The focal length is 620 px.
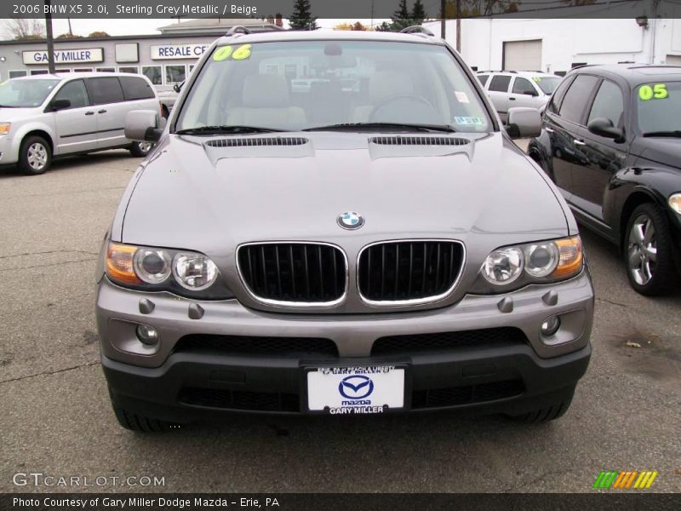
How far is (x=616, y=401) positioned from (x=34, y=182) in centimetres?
989

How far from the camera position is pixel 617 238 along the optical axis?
5016mm

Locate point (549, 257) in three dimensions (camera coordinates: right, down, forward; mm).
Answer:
(786, 8, 2318)

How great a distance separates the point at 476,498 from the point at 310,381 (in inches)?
32.7

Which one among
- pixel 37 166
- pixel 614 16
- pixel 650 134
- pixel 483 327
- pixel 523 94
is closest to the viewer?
pixel 483 327

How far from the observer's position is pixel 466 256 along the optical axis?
221 centimetres

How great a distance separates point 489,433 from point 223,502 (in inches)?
47.8

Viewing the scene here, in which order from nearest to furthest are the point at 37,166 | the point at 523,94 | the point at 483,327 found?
the point at 483,327
the point at 37,166
the point at 523,94

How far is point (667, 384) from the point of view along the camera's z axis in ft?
10.7

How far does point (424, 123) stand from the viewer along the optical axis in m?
3.30

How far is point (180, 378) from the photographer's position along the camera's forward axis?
84.8 inches

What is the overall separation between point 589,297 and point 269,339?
1.21 m

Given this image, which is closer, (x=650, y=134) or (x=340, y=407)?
(x=340, y=407)

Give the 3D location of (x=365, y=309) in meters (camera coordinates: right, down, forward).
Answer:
(0.09, 0.19, 2.17)

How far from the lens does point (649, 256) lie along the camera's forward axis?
454 cm

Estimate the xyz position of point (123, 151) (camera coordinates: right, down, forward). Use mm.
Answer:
(-5347, -2564, 15148)

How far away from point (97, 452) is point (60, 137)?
33.5 feet

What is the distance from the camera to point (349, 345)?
6.95 feet

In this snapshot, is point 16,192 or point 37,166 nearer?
point 16,192

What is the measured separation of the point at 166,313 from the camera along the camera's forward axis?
2.16m

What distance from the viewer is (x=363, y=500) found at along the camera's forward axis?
2348mm

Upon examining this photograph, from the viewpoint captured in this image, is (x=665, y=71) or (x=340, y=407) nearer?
(x=340, y=407)

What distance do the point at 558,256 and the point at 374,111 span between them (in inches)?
56.4
